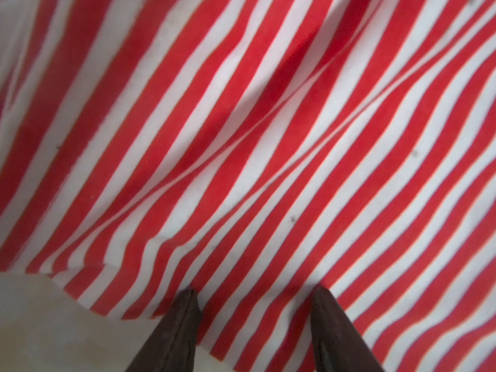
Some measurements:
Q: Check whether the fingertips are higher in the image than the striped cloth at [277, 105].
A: no
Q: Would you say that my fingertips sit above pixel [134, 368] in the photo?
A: yes
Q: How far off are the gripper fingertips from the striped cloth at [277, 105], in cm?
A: ~6.6 cm
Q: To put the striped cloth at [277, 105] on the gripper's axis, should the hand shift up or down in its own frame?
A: up
